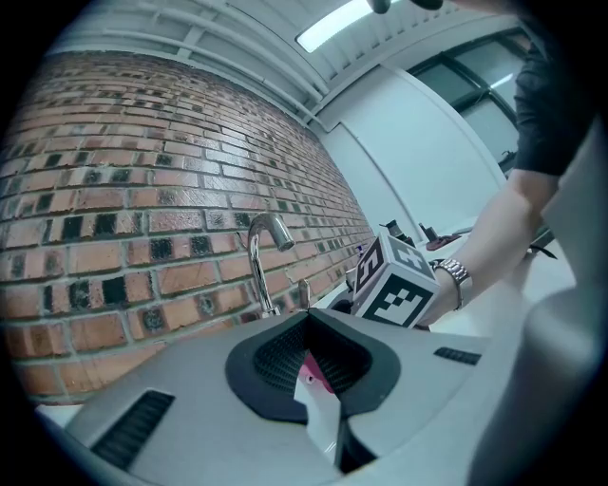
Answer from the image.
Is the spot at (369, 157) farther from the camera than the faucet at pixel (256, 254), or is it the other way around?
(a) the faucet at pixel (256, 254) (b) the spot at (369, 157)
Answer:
(b) the spot at (369, 157)
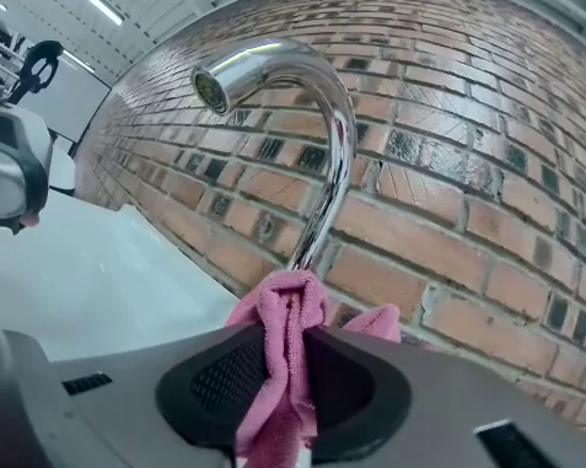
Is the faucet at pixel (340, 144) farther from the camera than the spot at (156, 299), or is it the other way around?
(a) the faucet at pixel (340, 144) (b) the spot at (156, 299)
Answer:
(b) the spot at (156, 299)
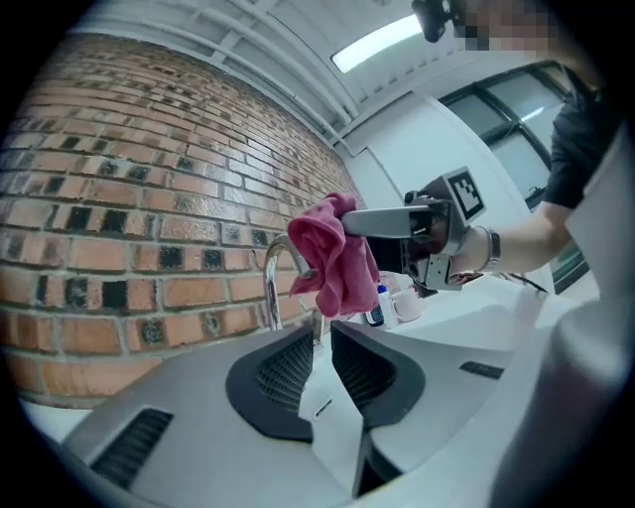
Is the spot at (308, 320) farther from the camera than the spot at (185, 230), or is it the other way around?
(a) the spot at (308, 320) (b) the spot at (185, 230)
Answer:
(a) the spot at (308, 320)
